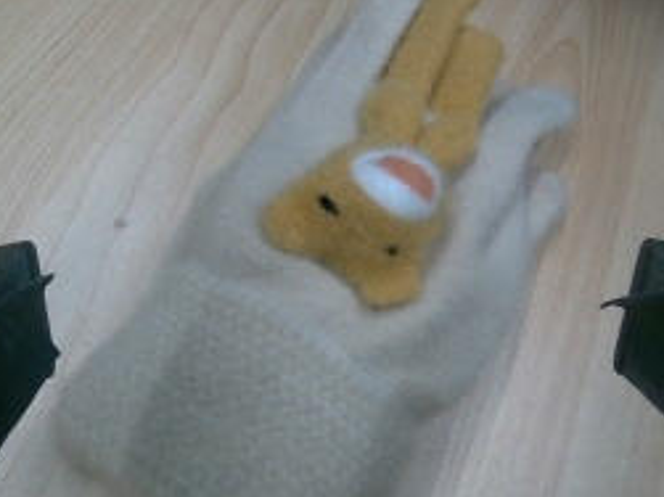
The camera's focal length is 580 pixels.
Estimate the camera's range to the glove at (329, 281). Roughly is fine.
Around 13 cm
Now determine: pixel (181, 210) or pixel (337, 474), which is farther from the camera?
Pixel (181, 210)
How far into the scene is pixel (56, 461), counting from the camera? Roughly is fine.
Around 14 cm
